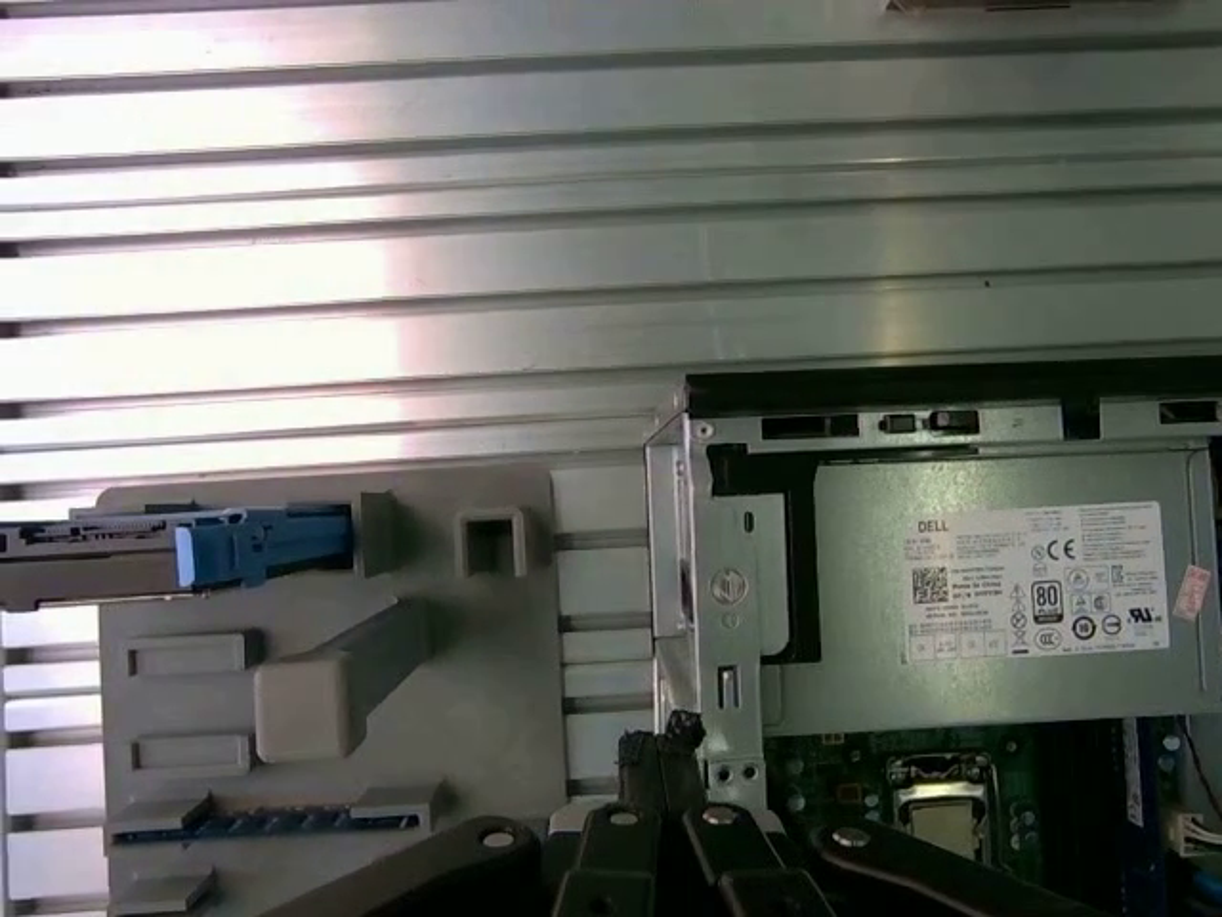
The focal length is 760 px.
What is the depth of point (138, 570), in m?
0.211
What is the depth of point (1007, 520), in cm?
21.4
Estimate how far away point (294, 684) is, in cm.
22.2
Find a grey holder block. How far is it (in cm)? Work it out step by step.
Location: (316, 698)
Edges: (323, 645), (364, 733)
Size in pixels = √((364 − 323)² + (733 − 645)²) = 97 px
Real size ≈ 3.0 cm
Distance = focal length × real size ÷ size in pixels = 760 × 3.0 ÷ 97 = 23.5 cm
